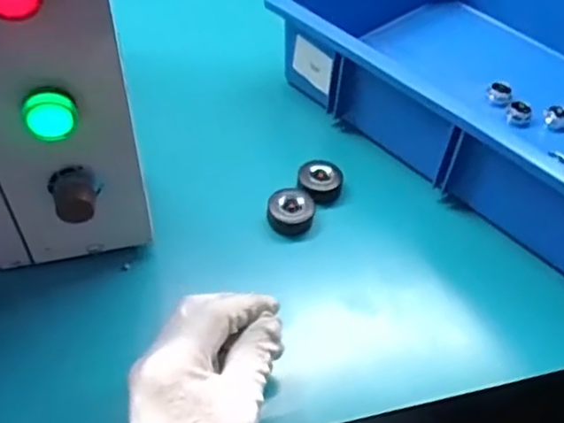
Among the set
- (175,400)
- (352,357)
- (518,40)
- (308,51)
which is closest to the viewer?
(175,400)

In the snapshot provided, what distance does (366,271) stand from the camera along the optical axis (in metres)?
0.476

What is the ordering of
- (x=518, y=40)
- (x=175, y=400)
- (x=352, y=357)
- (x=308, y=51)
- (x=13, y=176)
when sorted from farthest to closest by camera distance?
(x=518, y=40)
(x=308, y=51)
(x=352, y=357)
(x=13, y=176)
(x=175, y=400)

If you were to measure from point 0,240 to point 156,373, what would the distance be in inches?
6.65

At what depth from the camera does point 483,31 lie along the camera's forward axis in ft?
2.337

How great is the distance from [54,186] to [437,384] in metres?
0.286

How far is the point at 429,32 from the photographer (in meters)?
0.713

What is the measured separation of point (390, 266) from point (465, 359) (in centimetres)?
8.5

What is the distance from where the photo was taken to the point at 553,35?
702mm

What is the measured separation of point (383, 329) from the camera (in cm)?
45.1

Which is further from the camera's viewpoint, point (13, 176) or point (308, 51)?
point (308, 51)

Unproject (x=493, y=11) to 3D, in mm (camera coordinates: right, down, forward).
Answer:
(245, -232, 730)

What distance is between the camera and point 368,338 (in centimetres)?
44.8

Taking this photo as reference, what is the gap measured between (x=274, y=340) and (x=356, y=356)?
9.7cm

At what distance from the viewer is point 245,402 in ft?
1.124

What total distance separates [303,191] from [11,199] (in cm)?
21.5

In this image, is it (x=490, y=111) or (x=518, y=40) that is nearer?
(x=490, y=111)

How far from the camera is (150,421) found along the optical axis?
33.3 centimetres

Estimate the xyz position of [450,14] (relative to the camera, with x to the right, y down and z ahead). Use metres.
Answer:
(0.196, -0.229, 0.735)

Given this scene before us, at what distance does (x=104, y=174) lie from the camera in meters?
0.416

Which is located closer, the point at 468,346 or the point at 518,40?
the point at 468,346

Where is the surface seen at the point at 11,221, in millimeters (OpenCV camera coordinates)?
(-179, 7, 424)
